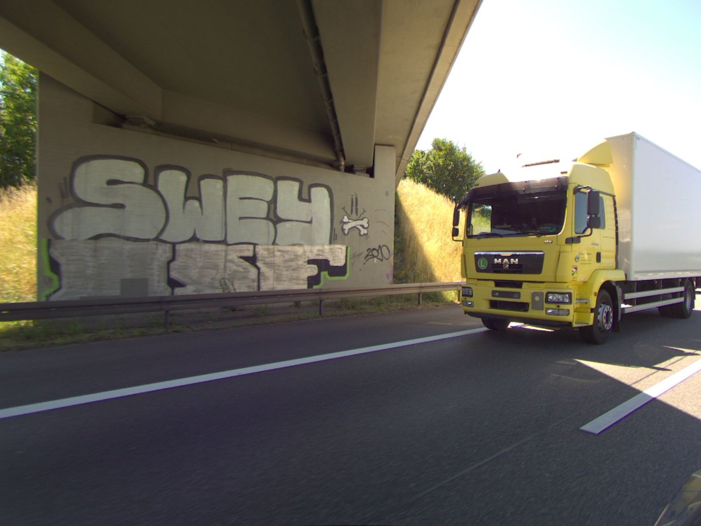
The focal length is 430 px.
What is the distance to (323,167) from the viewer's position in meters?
15.5

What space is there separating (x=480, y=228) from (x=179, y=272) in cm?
839

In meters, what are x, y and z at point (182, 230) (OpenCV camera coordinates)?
(-4.76, -0.89, 12.46)

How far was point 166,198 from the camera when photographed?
39.8 ft

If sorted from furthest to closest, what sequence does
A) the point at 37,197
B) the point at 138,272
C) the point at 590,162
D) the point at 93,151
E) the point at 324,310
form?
the point at 324,310
the point at 138,272
the point at 93,151
the point at 37,197
the point at 590,162

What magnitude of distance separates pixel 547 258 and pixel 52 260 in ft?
36.1

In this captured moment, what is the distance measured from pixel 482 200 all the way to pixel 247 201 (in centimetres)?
766

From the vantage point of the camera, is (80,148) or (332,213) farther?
(332,213)

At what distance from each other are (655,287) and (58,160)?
549 inches

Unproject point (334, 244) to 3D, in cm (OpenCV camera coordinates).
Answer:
(-58, -66, 1587)

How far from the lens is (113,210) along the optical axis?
37.1 feet

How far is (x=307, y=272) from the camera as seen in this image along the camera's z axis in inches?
599

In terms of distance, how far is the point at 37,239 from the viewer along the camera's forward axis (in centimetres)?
1031

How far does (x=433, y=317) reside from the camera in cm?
1096

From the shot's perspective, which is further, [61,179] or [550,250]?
[61,179]

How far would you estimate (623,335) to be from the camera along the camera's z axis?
826cm

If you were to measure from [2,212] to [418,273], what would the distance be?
14.7m

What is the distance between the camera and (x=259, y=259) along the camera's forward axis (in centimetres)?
1400

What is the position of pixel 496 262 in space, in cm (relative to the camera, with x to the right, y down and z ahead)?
(283, 0, 836)

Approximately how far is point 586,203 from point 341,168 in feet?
31.8

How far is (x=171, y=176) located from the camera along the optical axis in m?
12.2

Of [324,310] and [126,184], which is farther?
[324,310]

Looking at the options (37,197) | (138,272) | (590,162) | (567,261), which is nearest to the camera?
(567,261)
